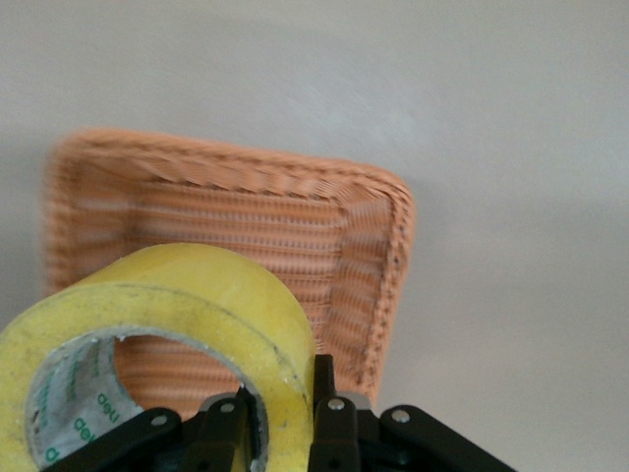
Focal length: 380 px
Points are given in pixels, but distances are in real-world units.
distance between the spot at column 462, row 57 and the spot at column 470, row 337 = 0.26 m
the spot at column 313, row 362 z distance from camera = 0.14 m
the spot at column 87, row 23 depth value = 0.27 m
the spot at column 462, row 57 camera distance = 0.31 m
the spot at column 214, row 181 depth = 0.29 m
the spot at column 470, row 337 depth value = 0.37 m
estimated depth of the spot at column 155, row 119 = 0.29 m
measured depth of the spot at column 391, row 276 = 0.28 m
